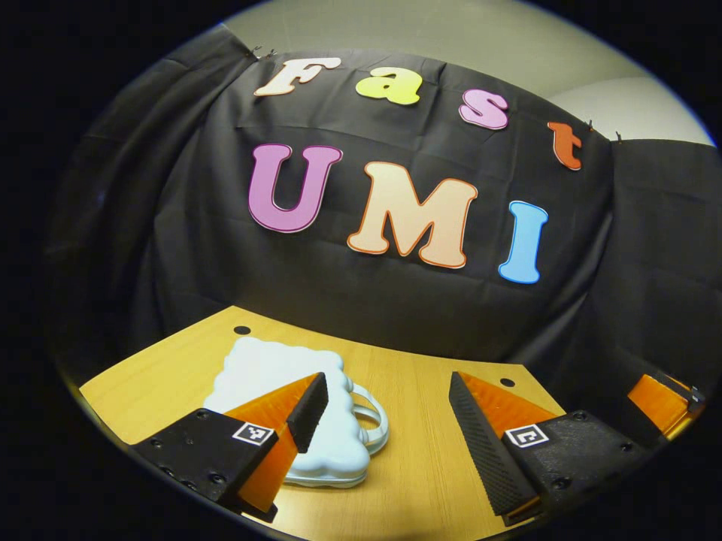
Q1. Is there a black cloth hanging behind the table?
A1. Yes, a black cloth hangs behind the table.

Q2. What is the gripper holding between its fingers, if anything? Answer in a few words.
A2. Nothing; the gripper is open.

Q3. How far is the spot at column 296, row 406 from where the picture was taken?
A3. It's about 0.100 m away.

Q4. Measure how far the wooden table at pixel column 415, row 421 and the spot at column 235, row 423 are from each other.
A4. That's roughly 0.468 m.

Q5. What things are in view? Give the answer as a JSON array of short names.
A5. ["black cloth backdrop", "colorful cut-out letters", "wooden table", "pale blue case with a wavy edge and a handle", "black and orange gripper fingers", "square black-and-white markers"]

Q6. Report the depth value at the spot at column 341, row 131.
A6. About 0.613 m from the camera.

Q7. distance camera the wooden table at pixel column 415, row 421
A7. Roughly 0.401 m from the viewpoint.

